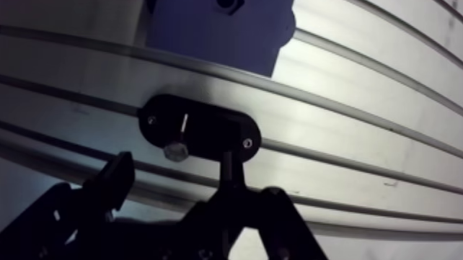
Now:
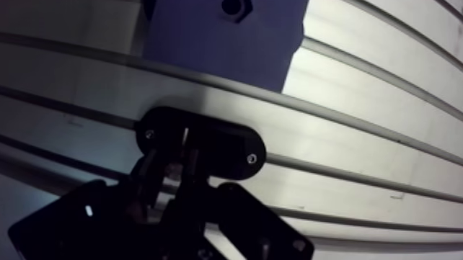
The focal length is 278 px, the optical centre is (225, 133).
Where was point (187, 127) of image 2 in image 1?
[186, 113]
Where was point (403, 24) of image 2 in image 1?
[393, 16]
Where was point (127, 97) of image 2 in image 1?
[130, 86]
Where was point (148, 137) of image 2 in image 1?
[150, 122]
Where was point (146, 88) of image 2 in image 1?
[148, 78]
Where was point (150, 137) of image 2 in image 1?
[152, 123]
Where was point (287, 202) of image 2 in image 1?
[282, 186]
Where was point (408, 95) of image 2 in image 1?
[399, 84]
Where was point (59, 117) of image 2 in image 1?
[66, 105]
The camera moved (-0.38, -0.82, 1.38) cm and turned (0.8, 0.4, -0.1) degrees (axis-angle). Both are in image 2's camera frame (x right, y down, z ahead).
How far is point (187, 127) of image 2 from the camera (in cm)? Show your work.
Match in image 1: (186, 113)
Lens distortion: small
With the camera's turn undone = (186, 113) rotated by (-0.8, -0.4, 0.1) degrees = (184, 117)
Parallax in y = 117 - 127 = -10 px
Pixels from centre = 117 - 133 = -16 px
Depth = (focal length × move down - pixels from centre × move ahead) / parallax = (278 × (-0.82) - (-16) × 1.38) / (-10) = (-227.96 - (-22.08)) / (-10) = -205.88 / (-10) = 20.6 cm
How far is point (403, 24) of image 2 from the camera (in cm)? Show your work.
Match in image 1: (393, 16)
Lens distortion: too large to triangulate
Depth ≈ 20.1 cm
